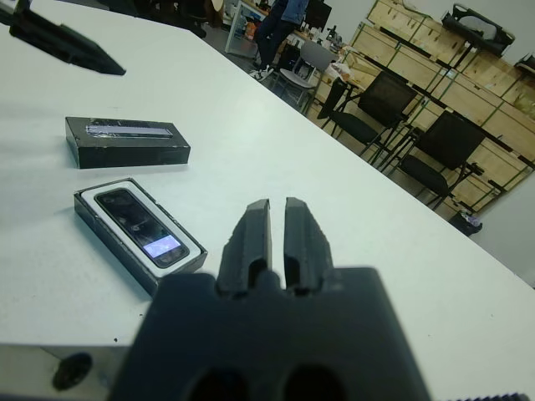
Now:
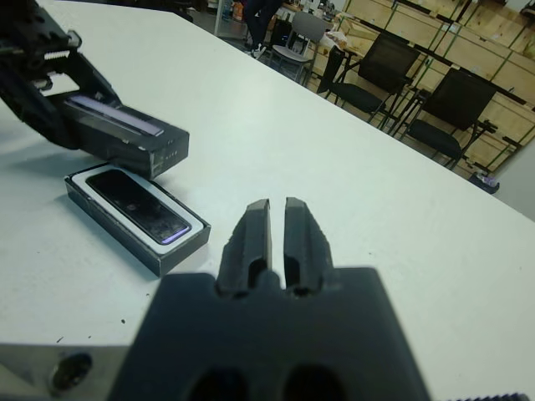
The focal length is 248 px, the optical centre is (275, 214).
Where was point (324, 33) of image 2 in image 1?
[330, 64]
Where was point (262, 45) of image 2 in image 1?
[270, 67]
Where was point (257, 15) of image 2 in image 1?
[268, 37]
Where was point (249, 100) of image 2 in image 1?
[253, 126]
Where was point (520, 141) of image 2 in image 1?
[504, 186]
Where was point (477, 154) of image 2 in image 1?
[463, 194]
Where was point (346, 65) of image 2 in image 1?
[347, 96]
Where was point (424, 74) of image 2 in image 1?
[419, 113]
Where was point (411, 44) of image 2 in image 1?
[410, 84]
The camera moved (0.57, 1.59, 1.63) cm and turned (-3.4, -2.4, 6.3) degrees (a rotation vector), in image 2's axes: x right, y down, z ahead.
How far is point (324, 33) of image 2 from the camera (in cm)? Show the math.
Same point in image 1: (330, 64)
Lens distortion: small
Without the rotation = (330, 64) rotated by (3.4, 2.4, -6.3) degrees = (325, 36)
Shift in y = 36 - 33 = 3 px, too small to triangulate
Depth by eye ≈ 245.5 cm
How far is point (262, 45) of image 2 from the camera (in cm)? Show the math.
Same point in image 1: (270, 67)
Lens distortion: small
Without the rotation = (270, 67) rotated by (3.4, 2.4, -6.3) degrees = (263, 48)
Shift in y = 48 - 45 = 3 px, too small to triangulate
Depth by eye ≈ 296.2 cm
